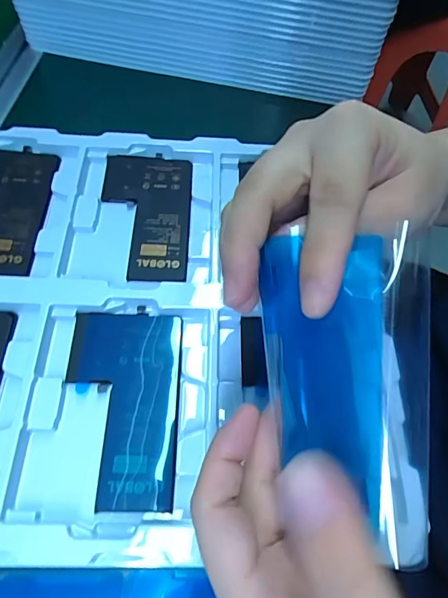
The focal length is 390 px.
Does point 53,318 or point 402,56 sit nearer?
point 53,318

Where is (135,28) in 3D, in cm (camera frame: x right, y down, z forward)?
(-7.7, -23.7, 34.4)

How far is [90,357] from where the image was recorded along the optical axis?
0.234m

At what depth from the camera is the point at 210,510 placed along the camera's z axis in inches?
5.53

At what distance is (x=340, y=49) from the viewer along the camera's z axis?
0.321m

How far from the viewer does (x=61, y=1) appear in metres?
0.341

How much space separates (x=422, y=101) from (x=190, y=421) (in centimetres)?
149.5

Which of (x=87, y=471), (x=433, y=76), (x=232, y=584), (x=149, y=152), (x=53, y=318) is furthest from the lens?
(x=433, y=76)

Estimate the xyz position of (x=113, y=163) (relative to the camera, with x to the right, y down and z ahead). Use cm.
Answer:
(-8.6, -10.5, 30.6)

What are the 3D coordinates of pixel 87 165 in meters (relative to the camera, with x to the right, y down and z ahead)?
(-0.106, -0.103, 0.304)

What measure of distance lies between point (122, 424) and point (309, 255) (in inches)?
5.67

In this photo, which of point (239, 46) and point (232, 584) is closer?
point (232, 584)

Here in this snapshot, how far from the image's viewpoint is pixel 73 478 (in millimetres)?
208

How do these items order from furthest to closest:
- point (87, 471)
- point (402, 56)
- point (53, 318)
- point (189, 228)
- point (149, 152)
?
1. point (402, 56)
2. point (149, 152)
3. point (189, 228)
4. point (53, 318)
5. point (87, 471)

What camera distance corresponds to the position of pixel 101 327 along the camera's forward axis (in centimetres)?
24.4

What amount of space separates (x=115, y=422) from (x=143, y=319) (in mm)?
63

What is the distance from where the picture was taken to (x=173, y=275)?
0.262m

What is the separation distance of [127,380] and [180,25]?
29.9cm

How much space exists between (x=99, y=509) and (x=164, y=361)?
82 mm

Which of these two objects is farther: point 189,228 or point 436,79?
point 436,79

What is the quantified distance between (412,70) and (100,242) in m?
1.313

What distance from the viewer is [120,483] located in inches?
8.02

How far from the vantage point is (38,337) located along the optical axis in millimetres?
236
